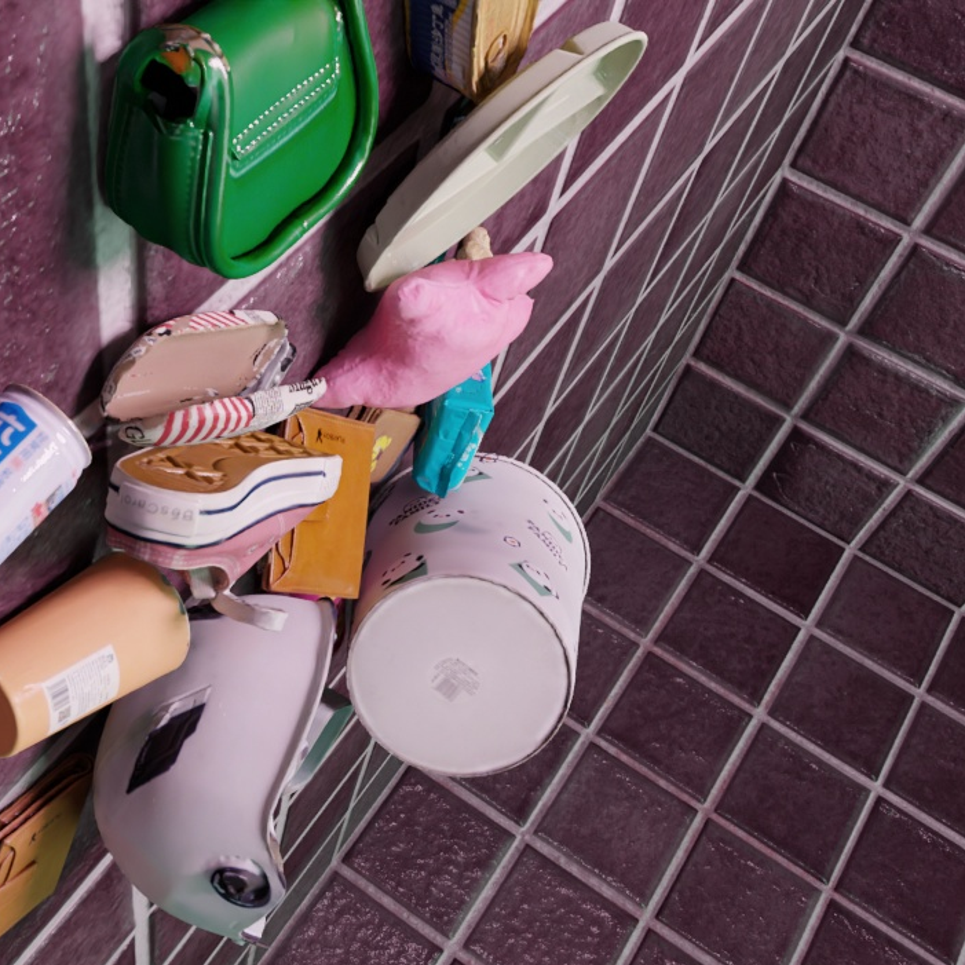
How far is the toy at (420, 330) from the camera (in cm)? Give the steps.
Edge pixels: (315, 402), (553, 261)
Real size ~ 19.4 cm
Size in pixels = sqrt((553 - 315)**2 + (402 - 261)**2) = 277 px
Focal length ~ 1260 px
Depth = focal length * real size / size in pixels = 1260 * 19.4 / 277 = 88.2 cm
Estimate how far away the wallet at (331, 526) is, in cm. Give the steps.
Edge pixels: (334, 414), (309, 597)
Real size ~ 13.1 cm
Size in pixels = sqrt((334 - 309)**2 + (597 - 414)**2) = 185 px
Depth = focal length * real size / size in pixels = 1260 * 13.1 / 185 = 89.2 cm
